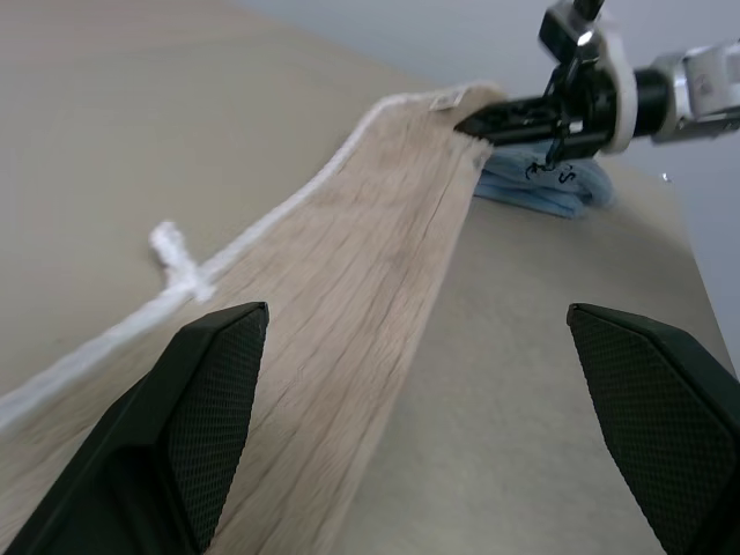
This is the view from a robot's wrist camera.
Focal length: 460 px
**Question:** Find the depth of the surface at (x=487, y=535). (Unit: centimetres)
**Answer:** about 16.0 cm

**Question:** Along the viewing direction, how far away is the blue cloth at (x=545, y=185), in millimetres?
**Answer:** about 353 mm

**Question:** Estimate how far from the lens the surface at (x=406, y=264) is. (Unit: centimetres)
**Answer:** about 24.1 cm

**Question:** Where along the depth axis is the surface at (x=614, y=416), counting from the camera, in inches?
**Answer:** about 3.3 in

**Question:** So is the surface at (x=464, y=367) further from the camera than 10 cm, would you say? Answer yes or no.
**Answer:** yes

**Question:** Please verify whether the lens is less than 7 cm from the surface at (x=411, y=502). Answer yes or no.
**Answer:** no

